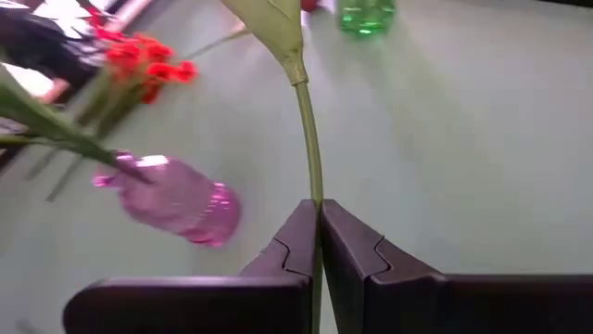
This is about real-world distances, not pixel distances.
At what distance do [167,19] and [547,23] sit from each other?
24.15 inches

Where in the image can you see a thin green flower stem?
(309, 130)

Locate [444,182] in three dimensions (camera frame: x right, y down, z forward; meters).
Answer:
(0.122, 0.015, 0.243)

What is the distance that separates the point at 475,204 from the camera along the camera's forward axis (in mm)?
227

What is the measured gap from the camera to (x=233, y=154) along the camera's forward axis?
35.5 cm

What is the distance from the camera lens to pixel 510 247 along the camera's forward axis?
20.6 centimetres

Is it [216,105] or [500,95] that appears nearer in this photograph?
[500,95]

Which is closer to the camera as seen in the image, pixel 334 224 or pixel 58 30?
pixel 334 224

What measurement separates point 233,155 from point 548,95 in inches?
11.94

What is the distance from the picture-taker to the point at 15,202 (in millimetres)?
515

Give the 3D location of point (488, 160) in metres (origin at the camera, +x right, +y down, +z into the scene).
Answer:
(0.154, -0.003, 0.236)

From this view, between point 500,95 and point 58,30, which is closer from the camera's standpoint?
point 500,95

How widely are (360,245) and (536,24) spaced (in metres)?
0.319

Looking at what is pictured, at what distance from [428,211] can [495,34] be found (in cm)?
18.6

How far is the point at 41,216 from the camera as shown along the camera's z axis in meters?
0.464

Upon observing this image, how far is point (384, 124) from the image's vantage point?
0.949 ft

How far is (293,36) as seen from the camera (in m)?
0.107

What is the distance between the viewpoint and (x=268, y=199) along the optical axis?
306 mm
